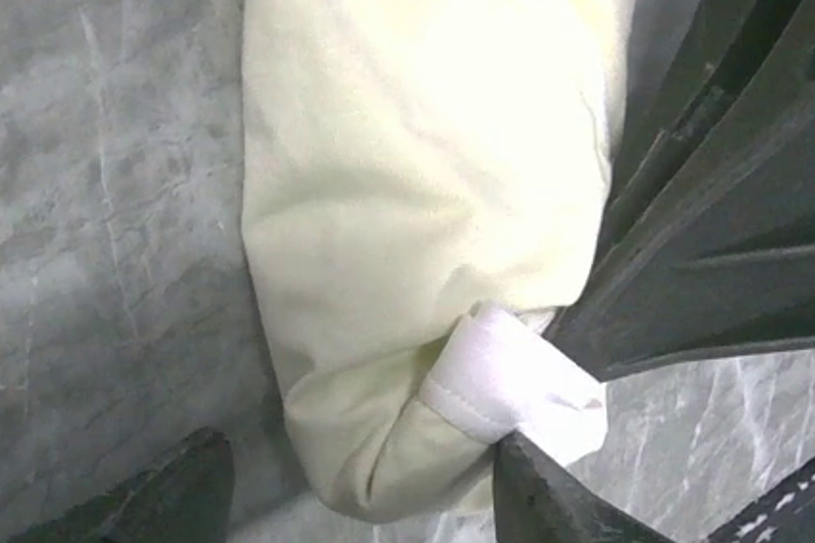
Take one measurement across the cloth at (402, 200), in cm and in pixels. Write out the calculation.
Physical size ≈ 6.7 cm
Endpoints: (243, 200), (603, 200)
Size in pixels = 603 - 243 = 360 px
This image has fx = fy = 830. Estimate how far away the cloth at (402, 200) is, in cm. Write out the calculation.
Depth = focal length * physical size / size in pixels = 830 * 6.7 / 360 = 15.4 cm
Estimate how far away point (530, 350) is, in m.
0.151
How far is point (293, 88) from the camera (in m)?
0.138
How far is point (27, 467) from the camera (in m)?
0.134
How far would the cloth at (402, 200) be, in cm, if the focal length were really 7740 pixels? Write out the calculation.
Depth = focal length * physical size / size in pixels = 7740 * 6.7 / 360 = 144.1 cm
